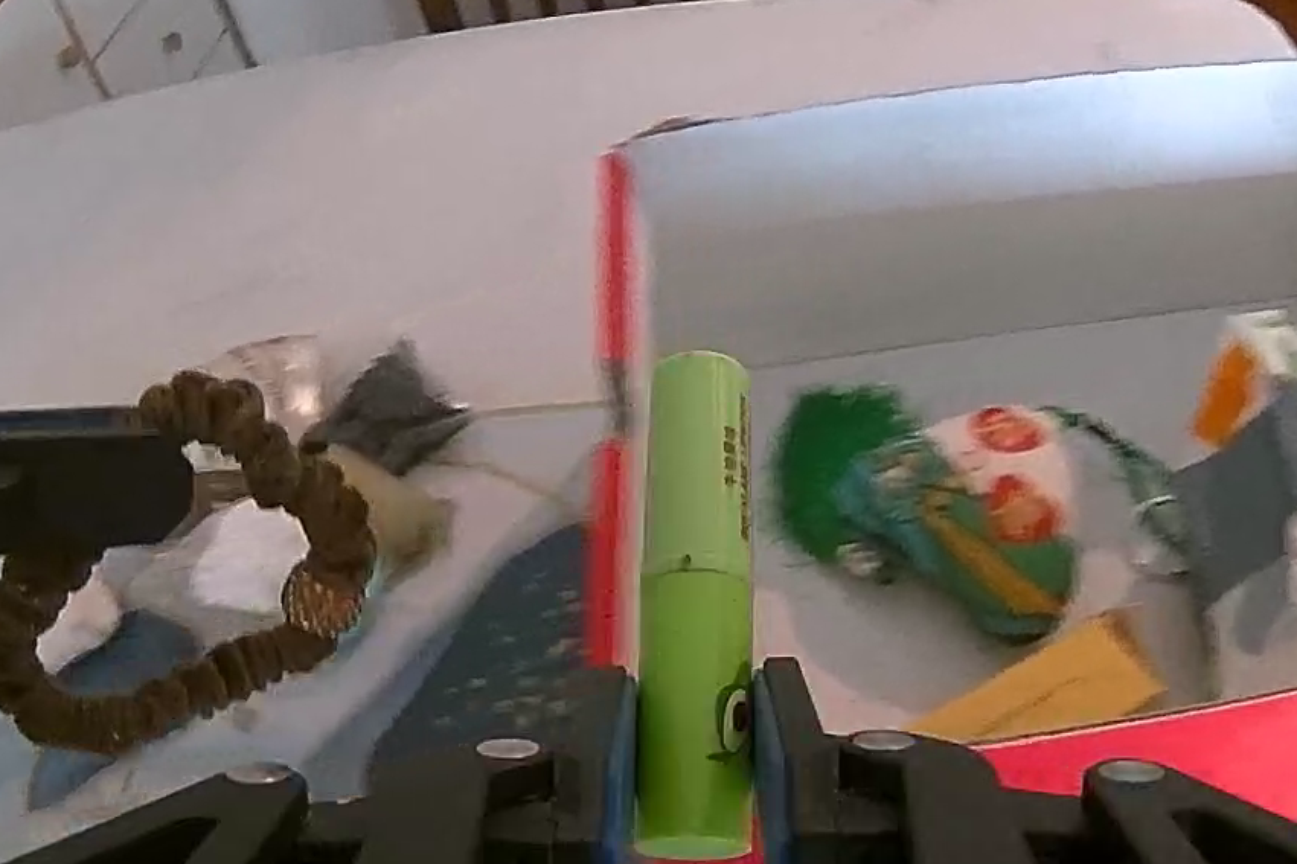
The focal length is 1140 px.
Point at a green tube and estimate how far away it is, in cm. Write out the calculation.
Position in the image: (698, 471)
Edge pixels: (639, 605), (750, 605)
Size in the image = 750 − 639 = 111 px
Real size ≈ 1.5 cm
Distance = focal length × real size ÷ size in the image = 1140 × 1.5 ÷ 111 = 15.4 cm
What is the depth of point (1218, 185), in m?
0.366
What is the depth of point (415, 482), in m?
0.424
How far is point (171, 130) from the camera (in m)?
0.644
